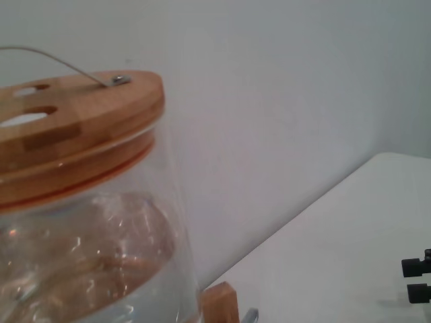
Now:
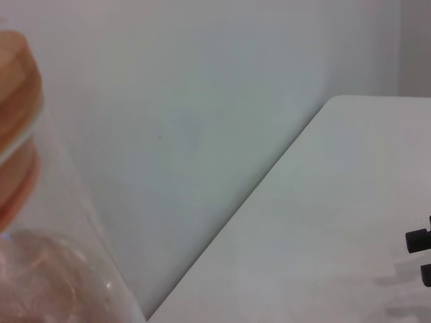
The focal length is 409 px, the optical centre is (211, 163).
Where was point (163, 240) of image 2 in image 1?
[209, 242]
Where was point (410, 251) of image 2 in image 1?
[405, 275]
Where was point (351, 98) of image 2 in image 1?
[395, 157]
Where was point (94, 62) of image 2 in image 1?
[181, 97]
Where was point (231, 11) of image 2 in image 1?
[290, 71]
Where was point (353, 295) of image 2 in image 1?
[358, 312]
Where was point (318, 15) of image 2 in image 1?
[371, 81]
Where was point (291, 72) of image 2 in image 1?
[339, 126]
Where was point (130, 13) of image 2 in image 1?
[212, 65]
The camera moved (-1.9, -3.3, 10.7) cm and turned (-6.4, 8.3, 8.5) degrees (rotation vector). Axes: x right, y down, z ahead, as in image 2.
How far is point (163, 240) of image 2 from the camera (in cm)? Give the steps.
Match in image 1: (209, 242)
Lens distortion: small
Corrected for the turn = (209, 242) rotated by (6.4, -8.3, -8.5) degrees = (158, 200)
Disparity in y = 200 - 240 = -40 px
Pixels from centre = 200 - 163 = 37 px
Depth = (focal length × move down - pixels from centre × move ahead) / disparity = (409 × (-3.3) - 37 × 10.7) / (-40) = (-1349.7 - 395.9) / (-40) = -1745.6 / (-40) = 43.6 cm
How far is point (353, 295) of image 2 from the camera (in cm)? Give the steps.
Match in image 1: (358, 312)
Lens distortion: small
Corrected for the turn = (358, 312) rotated by (6.4, -8.3, -8.5) degrees = (306, 240)
Disparity in y = 240 - 295 = -55 px
Pixels from centre = 240 - 163 = 77 px
Depth = (focal length × move down - pixels from centre × move ahead) / disparity = (409 × (-3.3) - 77 × 10.7) / (-55) = (-1349.7 - 823.9) / (-55) = -2173.6 / (-55) = 39.5 cm
